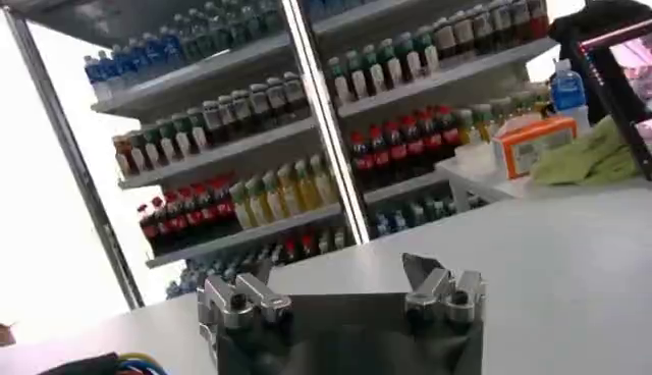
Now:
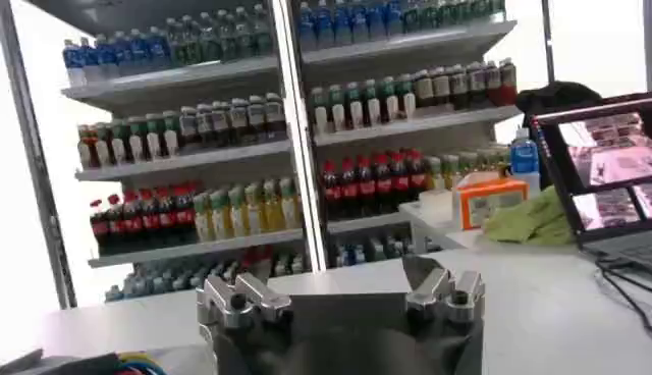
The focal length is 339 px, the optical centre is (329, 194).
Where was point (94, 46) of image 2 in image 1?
[111, 57]
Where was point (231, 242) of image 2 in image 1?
[273, 226]
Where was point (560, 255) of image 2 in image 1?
[626, 189]
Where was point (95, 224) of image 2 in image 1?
[145, 228]
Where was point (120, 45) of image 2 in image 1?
[135, 51]
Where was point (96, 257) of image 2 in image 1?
[151, 258]
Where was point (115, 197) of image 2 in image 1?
[158, 199]
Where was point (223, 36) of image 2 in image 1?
[231, 22]
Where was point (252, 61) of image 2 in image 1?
[263, 43]
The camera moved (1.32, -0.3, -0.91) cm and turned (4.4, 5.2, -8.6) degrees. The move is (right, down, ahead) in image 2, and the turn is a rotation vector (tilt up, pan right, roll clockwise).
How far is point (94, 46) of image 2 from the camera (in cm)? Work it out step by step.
In image 1: (111, 57)
Lens distortion: small
Corrected for the turn = (111, 57) rotated by (-4.4, -5.2, 8.6) degrees = (95, 45)
Shift in x = 95 − 94 = 1 px, too small to triangulate
Depth ≈ 139.9 cm
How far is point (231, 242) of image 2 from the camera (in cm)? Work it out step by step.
In image 1: (273, 226)
Lens distortion: small
Corrected for the turn = (273, 226) rotated by (-4.4, -5.2, 8.6) degrees = (234, 242)
Shift in x = 234 − 231 = 3 px, too small to triangulate
Depth ≈ 134.8 cm
